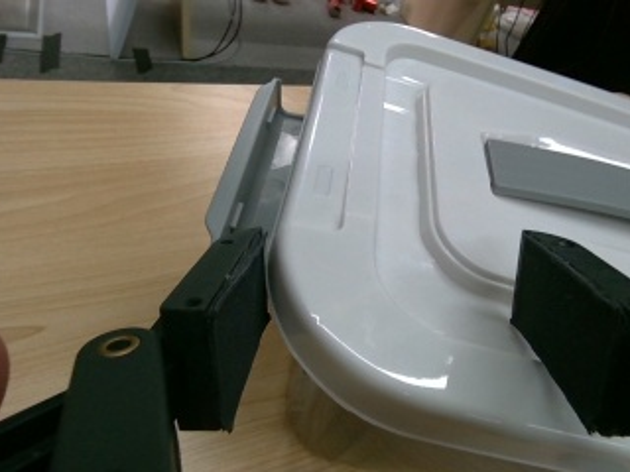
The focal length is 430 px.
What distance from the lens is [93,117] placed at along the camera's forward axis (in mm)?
301

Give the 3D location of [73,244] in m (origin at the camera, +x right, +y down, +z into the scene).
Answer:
(-0.127, 0.005, 0.237)

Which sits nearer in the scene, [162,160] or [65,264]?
[65,264]

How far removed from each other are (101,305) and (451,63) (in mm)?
203

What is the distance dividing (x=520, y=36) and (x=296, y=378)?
208.2 cm

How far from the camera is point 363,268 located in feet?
0.301

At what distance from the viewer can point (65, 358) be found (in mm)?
199

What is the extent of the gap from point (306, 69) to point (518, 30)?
3.300 feet

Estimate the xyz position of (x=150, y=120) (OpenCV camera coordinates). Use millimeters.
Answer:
(-115, -81, 311)

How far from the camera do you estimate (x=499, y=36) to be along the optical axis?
192.1cm

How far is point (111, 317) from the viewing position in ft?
0.706

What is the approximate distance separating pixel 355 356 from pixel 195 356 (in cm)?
2.8

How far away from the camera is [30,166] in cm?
26.4

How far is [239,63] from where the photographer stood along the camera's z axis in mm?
1571

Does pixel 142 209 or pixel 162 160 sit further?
pixel 162 160

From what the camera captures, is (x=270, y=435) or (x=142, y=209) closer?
(x=270, y=435)

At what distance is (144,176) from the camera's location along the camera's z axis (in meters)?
0.277
